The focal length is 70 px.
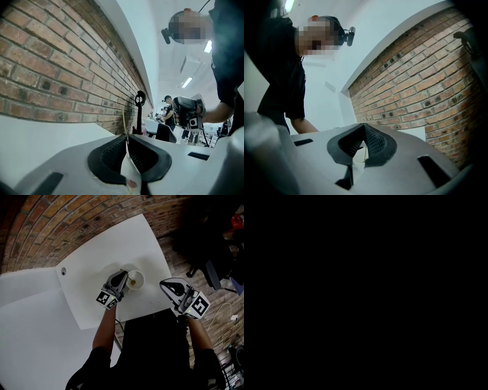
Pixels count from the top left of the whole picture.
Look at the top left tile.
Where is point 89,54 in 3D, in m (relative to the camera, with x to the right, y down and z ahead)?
(-0.173, -0.232, 0.312)

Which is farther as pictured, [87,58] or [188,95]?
[188,95]

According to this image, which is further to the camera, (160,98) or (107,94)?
(160,98)

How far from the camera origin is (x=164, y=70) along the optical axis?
2.75m

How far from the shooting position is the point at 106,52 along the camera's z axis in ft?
1.31

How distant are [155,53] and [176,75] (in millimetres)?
2212

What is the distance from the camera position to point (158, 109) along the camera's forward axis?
4638mm

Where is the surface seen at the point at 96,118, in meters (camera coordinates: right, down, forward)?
(-0.173, 0.139, 0.421)

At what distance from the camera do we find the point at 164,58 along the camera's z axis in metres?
2.12

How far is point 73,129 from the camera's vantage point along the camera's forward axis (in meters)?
0.26

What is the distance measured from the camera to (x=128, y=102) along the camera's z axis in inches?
31.92

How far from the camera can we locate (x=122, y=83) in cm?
62.8

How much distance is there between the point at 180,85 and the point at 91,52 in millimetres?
4664

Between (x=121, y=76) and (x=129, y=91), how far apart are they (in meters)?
0.23

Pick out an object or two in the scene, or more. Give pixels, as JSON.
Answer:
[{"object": "gold handle", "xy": [123, 122]}]

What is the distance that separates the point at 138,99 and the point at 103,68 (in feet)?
2.06

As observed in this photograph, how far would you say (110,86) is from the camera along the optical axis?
499 mm

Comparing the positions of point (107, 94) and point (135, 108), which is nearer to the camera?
point (107, 94)
